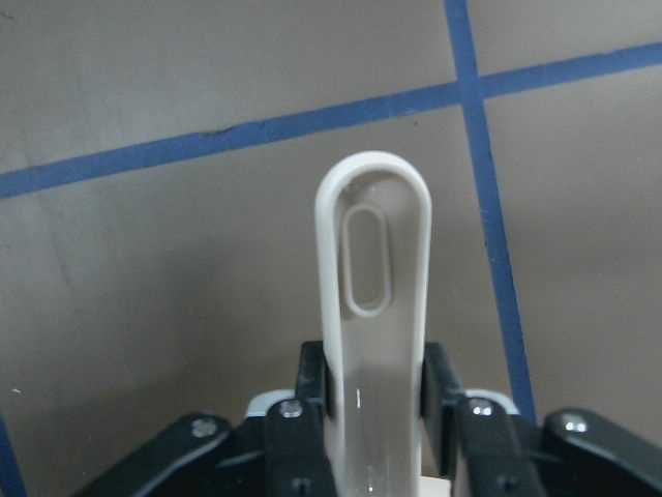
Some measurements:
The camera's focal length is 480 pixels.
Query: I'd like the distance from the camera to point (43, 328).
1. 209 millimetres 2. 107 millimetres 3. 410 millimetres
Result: 1.
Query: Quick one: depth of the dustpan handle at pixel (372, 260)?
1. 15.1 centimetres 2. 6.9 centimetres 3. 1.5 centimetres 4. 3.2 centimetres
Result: 1.
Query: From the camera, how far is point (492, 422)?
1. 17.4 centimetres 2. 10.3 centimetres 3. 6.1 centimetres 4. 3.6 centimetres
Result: 2.
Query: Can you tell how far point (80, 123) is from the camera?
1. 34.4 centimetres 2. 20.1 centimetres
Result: 2.
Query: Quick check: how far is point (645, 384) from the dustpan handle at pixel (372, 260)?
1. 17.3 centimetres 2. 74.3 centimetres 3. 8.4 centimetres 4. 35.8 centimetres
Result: 1.
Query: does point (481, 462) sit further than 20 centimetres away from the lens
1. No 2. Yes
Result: 1.
